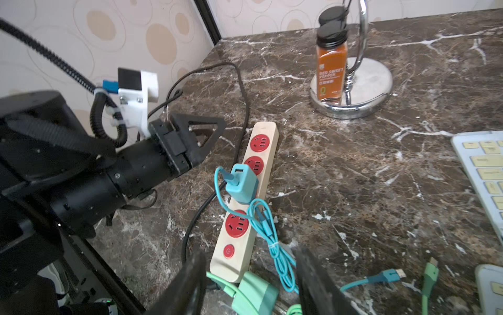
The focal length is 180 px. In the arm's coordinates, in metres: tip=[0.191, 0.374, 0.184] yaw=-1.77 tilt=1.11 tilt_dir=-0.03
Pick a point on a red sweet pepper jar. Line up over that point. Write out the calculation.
Red sweet pepper jar: at (330, 71)
Going straight down, the gripper lands at: (295, 277)
Offset right in the picture ≈ 0.103 m
Offset up in the picture ≈ 0.252 m
Picture right, in the arm's axes = (cos(yaw), sin(yaw)) = (cos(-1.77), sin(-1.77)) = (-0.198, -0.980)
Picture up, in the arm's axes = (-sin(yaw), cos(yaw)) = (0.980, -0.198)
Move = offset right × picture right + offset up × picture up = 0.103 × (-0.198, -0.980) + 0.252 × (0.980, -0.198) = (0.227, -0.151) m
New position = tip + move = (0.191, 0.374) + (0.227, -0.151) = (0.418, 0.223) m
Length of the move = √(0.227² + (-0.151)²) = 0.273 m
Lined up before moving (within 0.02 m)? 0.273 ≥ 0.02, so no
